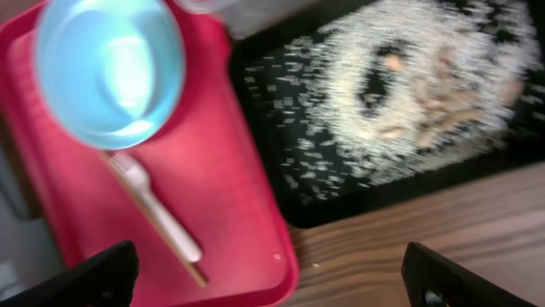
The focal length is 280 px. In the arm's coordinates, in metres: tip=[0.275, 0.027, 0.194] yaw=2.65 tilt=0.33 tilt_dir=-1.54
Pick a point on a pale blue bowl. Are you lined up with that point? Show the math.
Pale blue bowl: pixel (111, 60)
Where the gripper would land: (303, 160)
Offset right in the image ≈ -0.222 m
Offset up in the image ≈ 0.109 m
Image right, in the arm's axes = (cos(yaw), sin(yaw)) = (cos(2.65), sin(2.65)) = (-0.882, 0.472)
Image up, in the arm's axes = (-sin(yaw), cos(yaw)) = (-0.472, -0.882)
Move = offset right · image right + offset up · image up = -0.222 · (-0.882, 0.472) + 0.109 · (-0.472, -0.882) = (0.144, -0.201) m
New position = tip + move = (0.275, 0.027) + (0.144, -0.201) = (0.419, -0.174) m
Distance to move = √(0.144² + (-0.201)²) = 0.247 m
Lined up (within 0.02 m)? 0.247 ≥ 0.02, so no
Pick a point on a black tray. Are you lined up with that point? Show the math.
Black tray: pixel (305, 216)
Where the gripper would land: (303, 160)
Offset right in the image ≈ 0.004 m
Offset up in the image ≈ -0.056 m
Image right, in the arm's axes = (cos(yaw), sin(yaw)) = (cos(2.65), sin(2.65)) = (-0.882, 0.472)
Image up, in the arm's axes = (-sin(yaw), cos(yaw)) = (-0.472, -0.882)
Move = offset right · image right + offset up · image up = 0.004 · (-0.882, 0.472) + (-0.056) · (-0.472, -0.882) = (0.023, 0.051) m
New position = tip + move = (0.275, 0.027) + (0.023, 0.051) = (0.298, 0.078) m
Distance to move = √(0.023² + 0.051²) = 0.056 m
Lined up (within 0.02 m)? 0.056 ≥ 0.02, so no
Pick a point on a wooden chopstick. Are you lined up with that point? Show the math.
Wooden chopstick: pixel (134, 196)
Where the gripper would land: (303, 160)
Offset right in the image ≈ -0.203 m
Offset up in the image ≈ -0.052 m
Image right, in the arm's axes = (cos(yaw), sin(yaw)) = (cos(2.65), sin(2.65)) = (-0.882, 0.472)
Image up, in the arm's axes = (-sin(yaw), cos(yaw)) = (-0.472, -0.882)
Move = offset right · image right + offset up · image up = -0.203 · (-0.882, 0.472) + (-0.052) · (-0.472, -0.882) = (0.204, -0.050) m
New position = tip + move = (0.275, 0.027) + (0.204, -0.050) = (0.479, -0.023) m
Distance to move = √(0.204² + (-0.050)²) = 0.210 m
Lined up (within 0.02 m)? 0.210 ≥ 0.02, so no
